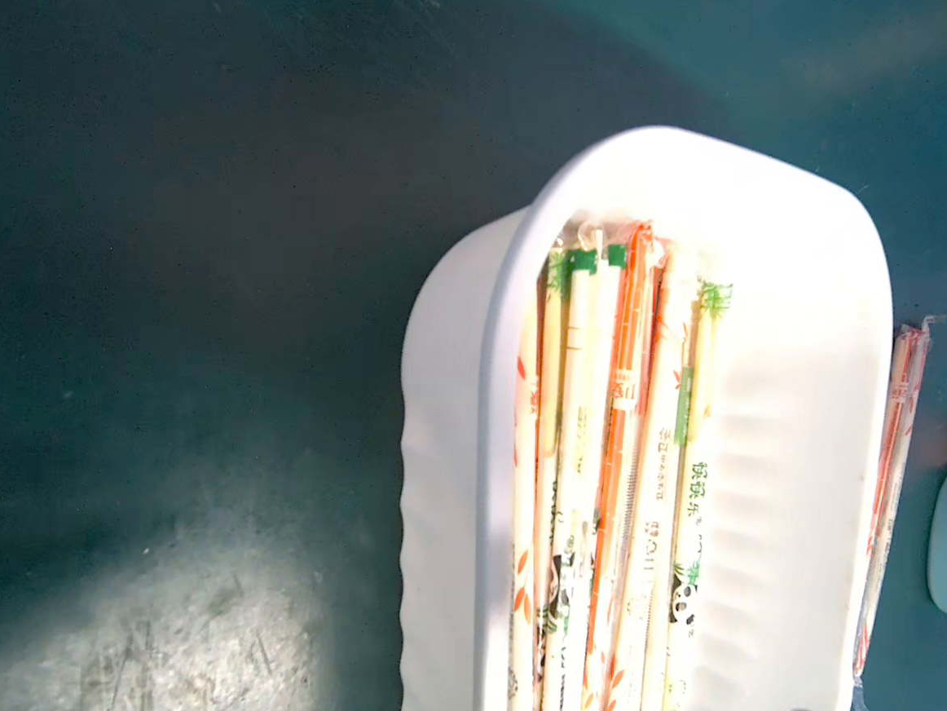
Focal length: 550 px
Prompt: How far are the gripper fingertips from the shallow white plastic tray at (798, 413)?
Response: 6.0 inches.

